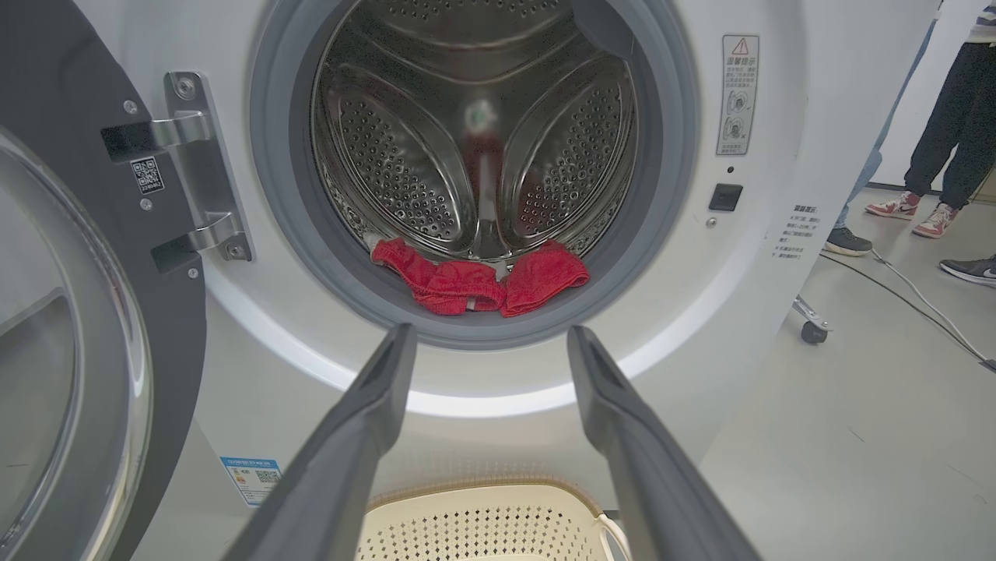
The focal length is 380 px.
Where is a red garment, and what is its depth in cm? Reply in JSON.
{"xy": [548, 271], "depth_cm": 34.1}
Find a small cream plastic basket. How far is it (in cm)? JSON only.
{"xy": [475, 519], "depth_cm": 43.4}
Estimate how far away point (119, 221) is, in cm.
21.1
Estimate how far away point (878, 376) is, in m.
0.901
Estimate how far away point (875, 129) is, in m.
0.238
